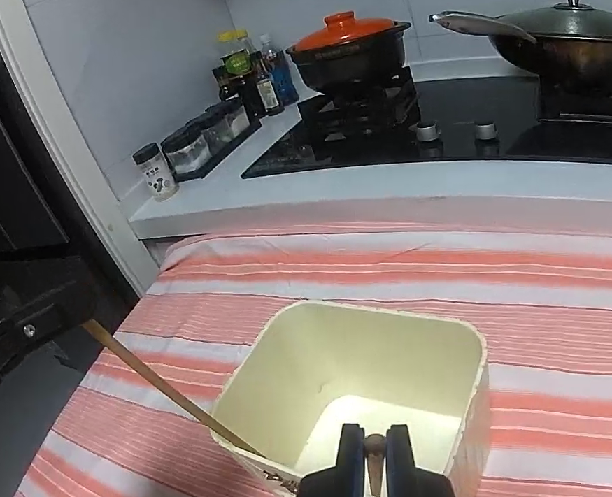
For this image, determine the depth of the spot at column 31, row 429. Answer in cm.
approx. 166.8 centimetres

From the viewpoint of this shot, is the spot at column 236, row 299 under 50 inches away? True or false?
true

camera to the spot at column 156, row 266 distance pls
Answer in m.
approx. 0.896 metres

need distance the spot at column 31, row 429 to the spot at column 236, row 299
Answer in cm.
approx. 185.2 centimetres

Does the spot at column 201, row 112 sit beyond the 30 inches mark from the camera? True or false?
true

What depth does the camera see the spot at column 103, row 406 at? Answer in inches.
approx. 19.7 inches

